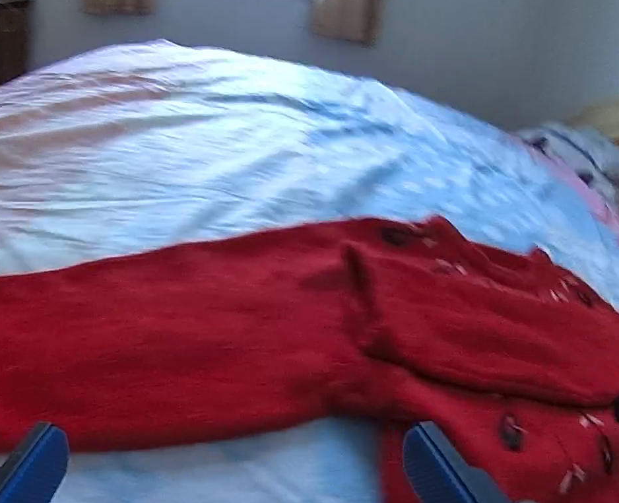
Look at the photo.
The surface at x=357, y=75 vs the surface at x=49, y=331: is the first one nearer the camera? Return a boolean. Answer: false
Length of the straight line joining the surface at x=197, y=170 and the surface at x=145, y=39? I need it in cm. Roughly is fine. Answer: approximately 194 cm
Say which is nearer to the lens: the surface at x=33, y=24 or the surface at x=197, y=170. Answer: the surface at x=197, y=170
